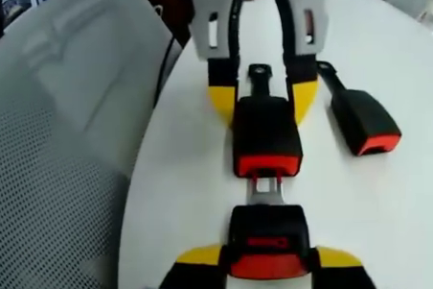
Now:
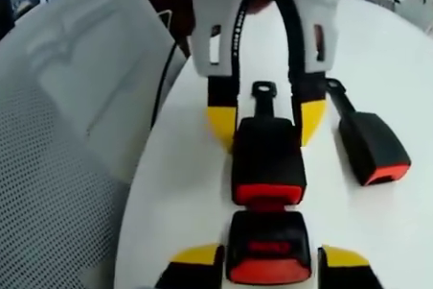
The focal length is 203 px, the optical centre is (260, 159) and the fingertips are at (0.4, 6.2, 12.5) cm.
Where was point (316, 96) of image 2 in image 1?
[308, 77]
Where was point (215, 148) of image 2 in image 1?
[215, 124]
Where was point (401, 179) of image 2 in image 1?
[393, 150]
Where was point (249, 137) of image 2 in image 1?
[248, 113]
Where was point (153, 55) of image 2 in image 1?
[150, 47]
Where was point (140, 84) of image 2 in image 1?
[136, 76]
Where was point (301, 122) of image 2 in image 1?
[294, 97]
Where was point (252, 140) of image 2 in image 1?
[250, 115]
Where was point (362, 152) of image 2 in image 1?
[354, 124]
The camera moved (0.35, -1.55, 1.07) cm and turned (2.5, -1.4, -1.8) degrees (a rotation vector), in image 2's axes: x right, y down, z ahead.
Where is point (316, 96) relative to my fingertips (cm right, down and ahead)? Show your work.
In image 1: (308, 77)
Lens distortion: too large to triangulate
Depth by eye ≈ 14.0 cm
Right of the camera ≈ 4.1 cm
Down from the camera ≈ -4.6 cm
Offset = (right, down, depth) - fingertips = (4.1, -4.6, 14.0) - (0.4, 6.2, 12.5) = (3.7, -10.8, 1.5) cm
Between the fingers? no
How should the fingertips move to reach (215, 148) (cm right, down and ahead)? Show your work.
In image 1: (215, 124)
Lens distortion: small
Without the rotation = (215, 124) rotated by (-2.5, 1.4, 1.8) degrees = (221, 132)
Disparity in y = 132 - 148 = -16 px
Pixels from centre = 132 - 159 = -27 px
Depth = (focal length * move down - pixels from centre * move ahead) / disparity = (203 * (-1.55) - (-27) * 1.07) / (-16) = (-314.65 - (-28.89)) / (-16) = -285.76 / (-16) = 17.9 cm
Right of the camera = (x - centre x) * depth / focal length = (215 - 260) * 17.9 / 203 = -4.0 cm
Down from the camera = (y - centre y) * depth / focal length = (148 - 159) * 17.9 / 203 = -1.0 cm
Offset = (right, down, depth) - fingertips = (-4.0, -1.0, 17.9) - (0.4, 6.2, 12.5) = (-4.4, -7.2, 5.4) cm
Between the fingers? no
